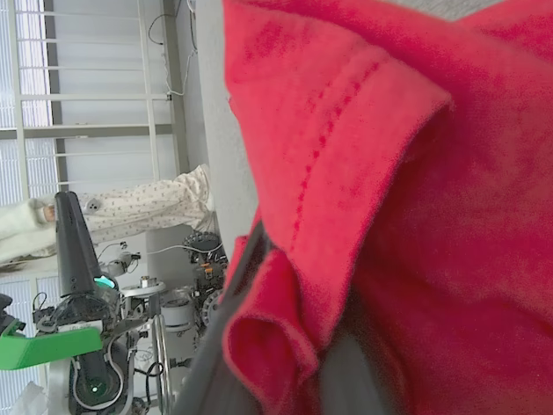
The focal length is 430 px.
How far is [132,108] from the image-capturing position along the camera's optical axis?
125.87 inches

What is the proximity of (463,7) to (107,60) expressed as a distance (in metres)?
3.369

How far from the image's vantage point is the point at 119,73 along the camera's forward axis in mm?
3149

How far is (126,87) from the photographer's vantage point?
3.179 metres

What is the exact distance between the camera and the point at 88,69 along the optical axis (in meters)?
3.047

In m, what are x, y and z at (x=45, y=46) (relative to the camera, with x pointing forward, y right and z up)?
(2.902, -1.589, 1.110)

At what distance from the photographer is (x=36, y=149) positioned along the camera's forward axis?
2.926 metres

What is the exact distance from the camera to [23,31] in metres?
2.843

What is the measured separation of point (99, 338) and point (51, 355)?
3.6cm

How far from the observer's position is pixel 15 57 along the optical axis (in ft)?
9.317

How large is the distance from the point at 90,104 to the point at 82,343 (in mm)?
3122

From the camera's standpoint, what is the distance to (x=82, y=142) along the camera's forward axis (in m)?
3.059

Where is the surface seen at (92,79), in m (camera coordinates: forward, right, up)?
(3.068, -1.322, 0.923)

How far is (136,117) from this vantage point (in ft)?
10.503

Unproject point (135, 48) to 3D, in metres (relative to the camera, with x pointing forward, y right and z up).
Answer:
(3.130, -1.034, 1.170)
